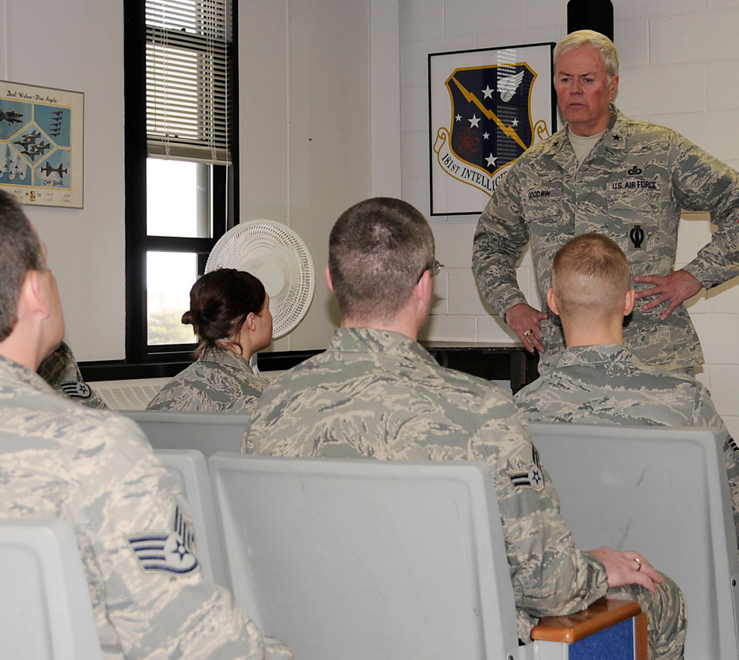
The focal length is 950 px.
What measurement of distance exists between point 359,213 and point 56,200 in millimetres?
2584

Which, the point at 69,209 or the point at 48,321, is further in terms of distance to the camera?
the point at 69,209

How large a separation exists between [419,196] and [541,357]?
188cm

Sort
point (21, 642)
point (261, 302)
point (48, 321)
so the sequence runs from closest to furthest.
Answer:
point (21, 642)
point (48, 321)
point (261, 302)

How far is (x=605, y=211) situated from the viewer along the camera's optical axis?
11.3 ft

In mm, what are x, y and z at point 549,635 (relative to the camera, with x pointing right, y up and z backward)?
(266, -453, -1399)

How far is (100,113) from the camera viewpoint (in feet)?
13.4

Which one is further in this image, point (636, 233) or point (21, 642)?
point (636, 233)

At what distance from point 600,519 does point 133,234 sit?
2920 mm

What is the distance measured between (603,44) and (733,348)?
1819 millimetres

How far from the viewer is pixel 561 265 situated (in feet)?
7.51

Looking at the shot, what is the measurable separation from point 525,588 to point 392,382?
1.21 ft

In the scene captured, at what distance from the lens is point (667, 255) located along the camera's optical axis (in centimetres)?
344

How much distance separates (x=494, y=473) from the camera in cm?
138

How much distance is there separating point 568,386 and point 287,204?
313 centimetres

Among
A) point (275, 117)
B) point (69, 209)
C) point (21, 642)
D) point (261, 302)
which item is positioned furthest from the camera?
point (275, 117)

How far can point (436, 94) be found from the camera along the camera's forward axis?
5227 mm

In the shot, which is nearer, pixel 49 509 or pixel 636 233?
pixel 49 509

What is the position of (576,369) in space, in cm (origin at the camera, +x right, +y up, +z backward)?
(45, -9, -208)

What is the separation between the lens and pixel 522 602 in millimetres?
1446

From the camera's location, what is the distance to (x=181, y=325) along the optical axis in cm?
451

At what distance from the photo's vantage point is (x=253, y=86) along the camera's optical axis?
4.80 metres

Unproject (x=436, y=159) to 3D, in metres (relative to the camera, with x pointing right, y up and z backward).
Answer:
(0.37, 0.94, -5.23)
